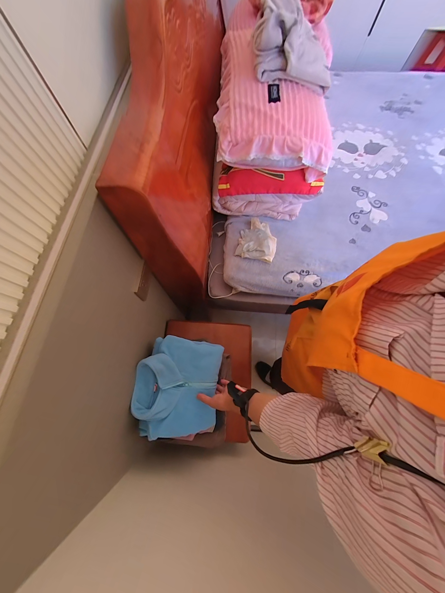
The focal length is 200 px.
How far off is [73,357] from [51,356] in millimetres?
55

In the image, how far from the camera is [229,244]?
96.1 centimetres

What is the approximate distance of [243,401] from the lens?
461mm

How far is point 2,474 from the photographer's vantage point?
376 millimetres

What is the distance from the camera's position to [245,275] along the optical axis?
86.8 cm

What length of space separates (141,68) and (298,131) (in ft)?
1.55

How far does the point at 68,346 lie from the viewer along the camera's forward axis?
0.60m

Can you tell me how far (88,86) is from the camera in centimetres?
52.6

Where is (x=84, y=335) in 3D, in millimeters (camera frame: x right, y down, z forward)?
(-439, 124, 639)

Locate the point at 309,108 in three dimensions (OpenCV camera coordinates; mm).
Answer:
(287, -622, 662)

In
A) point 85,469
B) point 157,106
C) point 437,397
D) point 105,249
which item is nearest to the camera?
point 437,397

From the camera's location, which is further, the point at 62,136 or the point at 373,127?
the point at 373,127

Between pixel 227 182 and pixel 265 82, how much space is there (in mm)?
321

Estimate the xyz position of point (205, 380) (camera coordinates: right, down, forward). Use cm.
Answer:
(-5.3, 26.6, 63.8)

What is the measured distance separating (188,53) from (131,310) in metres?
0.83

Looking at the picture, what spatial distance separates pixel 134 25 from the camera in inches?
16.78

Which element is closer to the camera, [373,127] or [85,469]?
[85,469]

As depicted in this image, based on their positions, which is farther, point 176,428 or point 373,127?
point 373,127

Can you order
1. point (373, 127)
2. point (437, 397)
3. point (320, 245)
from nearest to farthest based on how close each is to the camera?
1. point (437, 397)
2. point (320, 245)
3. point (373, 127)

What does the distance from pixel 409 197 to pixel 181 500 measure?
1.63 m

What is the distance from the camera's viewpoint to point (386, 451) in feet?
0.54

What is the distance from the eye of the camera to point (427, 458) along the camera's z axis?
0.14 metres

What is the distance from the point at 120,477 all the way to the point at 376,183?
5.501ft
